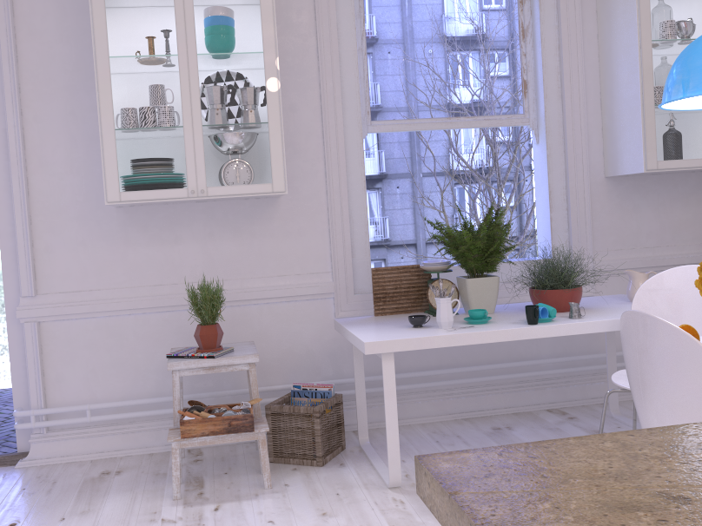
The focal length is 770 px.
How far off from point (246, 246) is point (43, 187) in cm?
103

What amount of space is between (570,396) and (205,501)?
214 centimetres

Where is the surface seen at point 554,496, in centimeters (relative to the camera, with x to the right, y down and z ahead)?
(20, 23, 75)

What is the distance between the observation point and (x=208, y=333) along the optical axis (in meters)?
3.40

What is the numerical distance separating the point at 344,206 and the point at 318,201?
0.14 meters

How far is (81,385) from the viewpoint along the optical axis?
3.81 metres

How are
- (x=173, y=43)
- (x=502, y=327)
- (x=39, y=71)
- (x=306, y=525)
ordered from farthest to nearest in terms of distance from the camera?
(x=39, y=71)
(x=173, y=43)
(x=502, y=327)
(x=306, y=525)

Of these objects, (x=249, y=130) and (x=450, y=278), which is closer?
(x=249, y=130)

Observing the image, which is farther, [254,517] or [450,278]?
[450,278]

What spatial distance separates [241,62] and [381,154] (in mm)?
4034

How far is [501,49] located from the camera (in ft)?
14.0

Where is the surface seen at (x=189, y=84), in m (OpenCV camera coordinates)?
(-0.73, -0.81, 3.45)

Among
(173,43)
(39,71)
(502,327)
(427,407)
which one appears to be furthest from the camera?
(427,407)

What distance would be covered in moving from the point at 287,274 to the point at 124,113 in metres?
1.15

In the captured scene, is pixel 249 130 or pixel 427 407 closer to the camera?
pixel 249 130

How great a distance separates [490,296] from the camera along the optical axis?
357 centimetres

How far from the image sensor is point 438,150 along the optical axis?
7540 mm

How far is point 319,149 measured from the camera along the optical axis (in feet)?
13.0

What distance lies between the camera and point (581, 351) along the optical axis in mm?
4297

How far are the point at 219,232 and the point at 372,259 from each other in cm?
369

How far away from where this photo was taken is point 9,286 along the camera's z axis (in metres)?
3.77

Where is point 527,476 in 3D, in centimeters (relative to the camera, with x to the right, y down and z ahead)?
(18, 22, 81)

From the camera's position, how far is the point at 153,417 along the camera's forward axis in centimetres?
389
